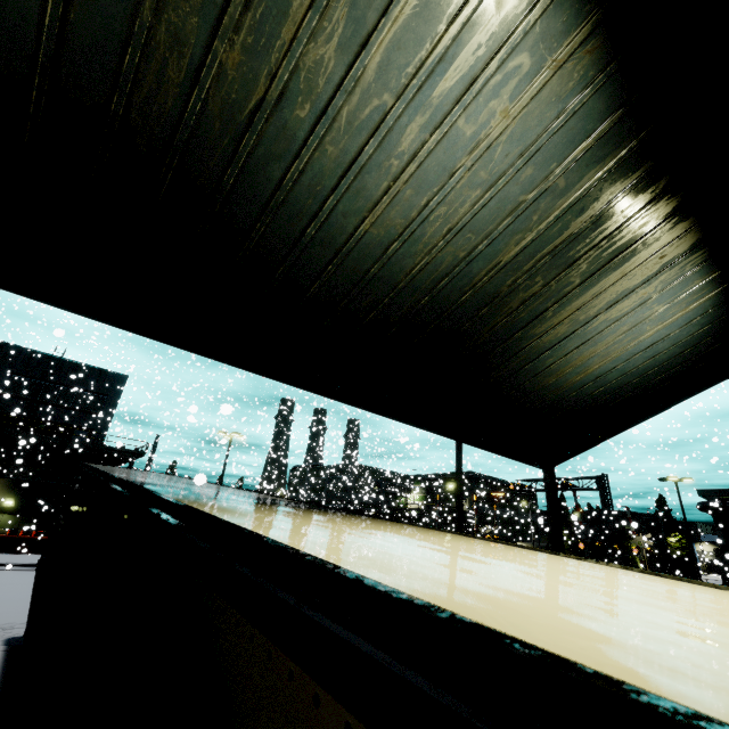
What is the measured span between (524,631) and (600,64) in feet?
15.4

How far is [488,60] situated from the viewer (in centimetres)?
325

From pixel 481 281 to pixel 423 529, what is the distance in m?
3.34

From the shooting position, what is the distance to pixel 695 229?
5082 millimetres

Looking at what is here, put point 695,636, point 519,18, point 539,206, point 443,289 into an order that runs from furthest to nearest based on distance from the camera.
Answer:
point 443,289, point 539,206, point 519,18, point 695,636

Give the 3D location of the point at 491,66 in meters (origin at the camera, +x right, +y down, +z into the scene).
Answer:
(1.14, -2.68, 3.28)

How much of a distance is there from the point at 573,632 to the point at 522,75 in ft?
14.0

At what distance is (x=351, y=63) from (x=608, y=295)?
198 inches

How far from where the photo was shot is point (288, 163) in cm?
358

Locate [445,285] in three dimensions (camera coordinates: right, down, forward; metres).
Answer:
(1.13, -1.10, 5.05)

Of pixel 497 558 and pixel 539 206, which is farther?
pixel 539 206

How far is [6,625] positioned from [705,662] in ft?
54.0

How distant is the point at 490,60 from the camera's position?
3.25 metres

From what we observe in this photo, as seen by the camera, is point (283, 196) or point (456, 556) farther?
point (283, 196)

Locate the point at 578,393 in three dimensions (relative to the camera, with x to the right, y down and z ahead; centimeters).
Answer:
(464, 63, 791)

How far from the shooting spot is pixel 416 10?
292 centimetres

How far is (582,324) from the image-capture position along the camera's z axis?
244 inches

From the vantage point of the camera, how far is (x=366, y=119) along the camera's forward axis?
342cm

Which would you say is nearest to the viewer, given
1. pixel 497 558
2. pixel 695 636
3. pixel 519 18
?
pixel 695 636

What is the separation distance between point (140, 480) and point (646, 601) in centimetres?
554

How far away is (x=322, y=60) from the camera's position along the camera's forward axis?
3051 millimetres

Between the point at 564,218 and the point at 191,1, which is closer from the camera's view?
the point at 191,1

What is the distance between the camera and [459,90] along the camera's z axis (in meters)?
3.38
